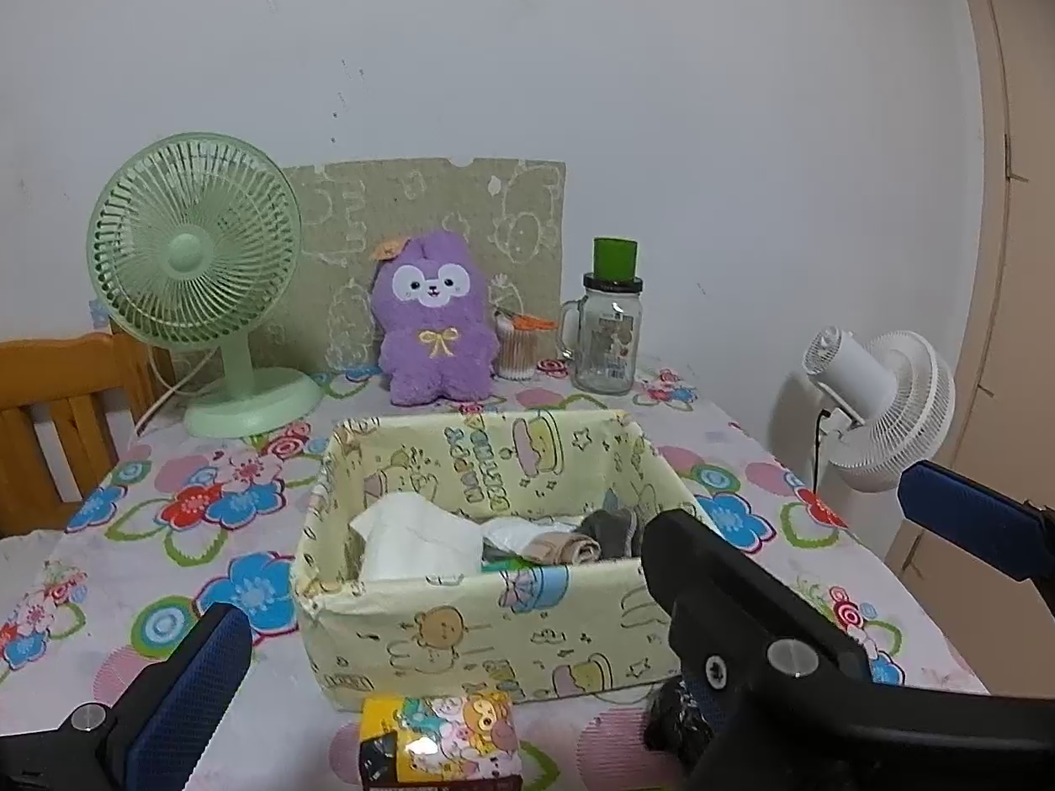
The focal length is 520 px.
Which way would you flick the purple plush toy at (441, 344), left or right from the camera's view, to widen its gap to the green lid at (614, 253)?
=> Left.
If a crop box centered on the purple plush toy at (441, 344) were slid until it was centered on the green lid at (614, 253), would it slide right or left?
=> Right.
